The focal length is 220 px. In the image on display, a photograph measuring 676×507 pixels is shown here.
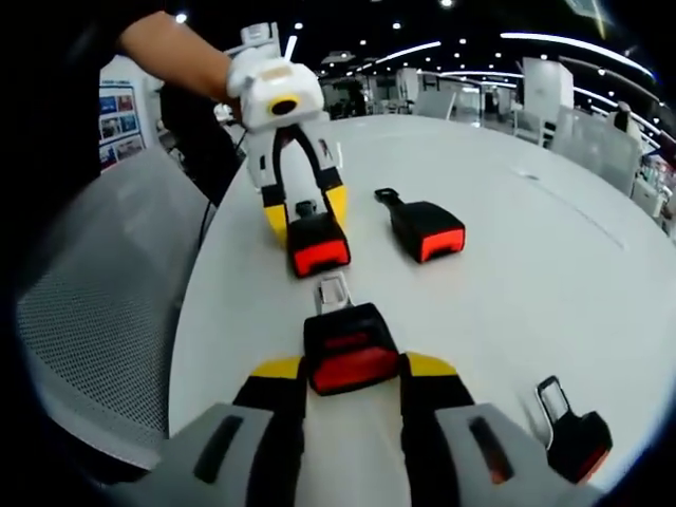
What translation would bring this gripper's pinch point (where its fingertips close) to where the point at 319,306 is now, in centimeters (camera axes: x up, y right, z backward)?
(2.6, -2.4, -3.9)

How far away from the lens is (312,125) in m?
0.194

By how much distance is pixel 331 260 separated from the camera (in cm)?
18.3

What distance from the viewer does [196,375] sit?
12.2 centimetres

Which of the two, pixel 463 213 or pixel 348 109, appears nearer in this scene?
pixel 463 213

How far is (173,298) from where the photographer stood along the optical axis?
19.9 cm

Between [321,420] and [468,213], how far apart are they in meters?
0.260

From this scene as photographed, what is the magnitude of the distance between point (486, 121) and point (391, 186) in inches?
229.96

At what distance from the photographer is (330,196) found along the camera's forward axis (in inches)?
8.59

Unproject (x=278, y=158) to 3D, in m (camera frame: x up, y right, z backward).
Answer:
(0.104, -0.070, -0.209)

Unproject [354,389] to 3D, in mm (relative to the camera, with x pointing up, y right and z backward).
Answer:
(-69, 4, -104)

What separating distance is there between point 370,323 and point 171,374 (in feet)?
0.539

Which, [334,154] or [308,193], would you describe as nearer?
[334,154]

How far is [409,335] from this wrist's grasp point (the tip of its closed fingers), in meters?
0.040

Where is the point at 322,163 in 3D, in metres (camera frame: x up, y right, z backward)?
(0.097, -0.024, -0.210)

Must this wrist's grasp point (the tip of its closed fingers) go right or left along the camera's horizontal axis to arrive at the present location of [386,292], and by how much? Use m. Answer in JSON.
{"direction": "right", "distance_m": 0.027}

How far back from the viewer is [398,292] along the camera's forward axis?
0.166 meters

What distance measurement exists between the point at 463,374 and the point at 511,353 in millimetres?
40

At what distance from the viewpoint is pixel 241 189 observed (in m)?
0.427

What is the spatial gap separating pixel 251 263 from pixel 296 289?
70 mm

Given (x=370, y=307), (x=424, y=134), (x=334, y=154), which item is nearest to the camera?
(x=370, y=307)

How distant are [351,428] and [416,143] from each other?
645mm

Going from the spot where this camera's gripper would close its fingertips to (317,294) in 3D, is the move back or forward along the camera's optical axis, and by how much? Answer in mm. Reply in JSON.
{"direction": "forward", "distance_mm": 49}

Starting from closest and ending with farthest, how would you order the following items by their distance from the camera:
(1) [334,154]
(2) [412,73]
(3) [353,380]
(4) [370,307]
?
(3) [353,380]
(4) [370,307]
(1) [334,154]
(2) [412,73]

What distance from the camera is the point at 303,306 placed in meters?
0.166

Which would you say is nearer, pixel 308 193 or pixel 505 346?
pixel 505 346

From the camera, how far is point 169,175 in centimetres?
27.1
